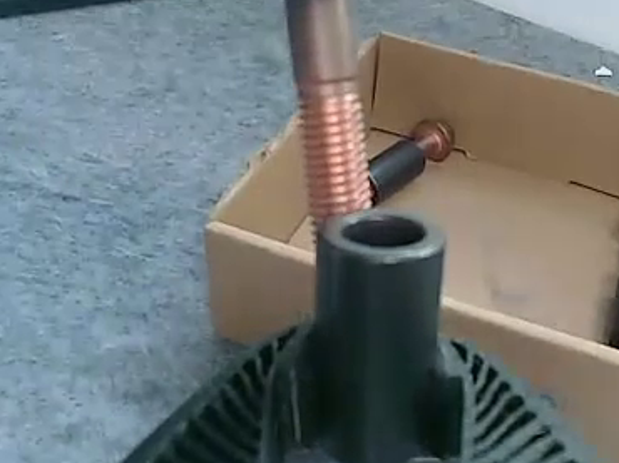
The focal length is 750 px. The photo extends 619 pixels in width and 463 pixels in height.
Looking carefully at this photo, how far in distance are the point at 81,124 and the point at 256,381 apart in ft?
0.938

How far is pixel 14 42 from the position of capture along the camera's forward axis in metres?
0.427

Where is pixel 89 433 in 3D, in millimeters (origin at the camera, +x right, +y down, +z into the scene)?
(-65, 61, 243)

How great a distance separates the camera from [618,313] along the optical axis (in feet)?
0.868

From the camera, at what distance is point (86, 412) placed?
24.9 centimetres

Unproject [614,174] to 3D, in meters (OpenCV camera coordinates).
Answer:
(0.137, -0.025, 0.324)

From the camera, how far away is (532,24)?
47.4 centimetres

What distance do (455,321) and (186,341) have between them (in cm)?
10.1

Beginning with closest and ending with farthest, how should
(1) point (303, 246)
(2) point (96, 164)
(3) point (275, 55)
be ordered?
(1) point (303, 246) → (2) point (96, 164) → (3) point (275, 55)

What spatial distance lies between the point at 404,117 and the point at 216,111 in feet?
0.310

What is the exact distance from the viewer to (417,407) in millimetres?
112

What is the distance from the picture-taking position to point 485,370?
111 mm

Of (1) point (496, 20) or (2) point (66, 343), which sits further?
(1) point (496, 20)

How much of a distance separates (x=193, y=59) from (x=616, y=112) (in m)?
0.229

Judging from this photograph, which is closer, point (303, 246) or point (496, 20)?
point (303, 246)

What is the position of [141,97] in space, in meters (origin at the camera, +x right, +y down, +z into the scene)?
(-0.082, -0.067, 0.389)

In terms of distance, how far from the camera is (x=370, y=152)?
0.354m

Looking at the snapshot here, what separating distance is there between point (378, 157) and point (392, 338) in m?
0.225

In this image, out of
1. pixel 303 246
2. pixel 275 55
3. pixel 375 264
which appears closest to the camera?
pixel 375 264

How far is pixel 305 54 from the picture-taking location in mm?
118

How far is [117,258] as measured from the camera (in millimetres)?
301

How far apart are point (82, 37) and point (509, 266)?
0.898ft

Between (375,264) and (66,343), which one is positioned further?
(66,343)
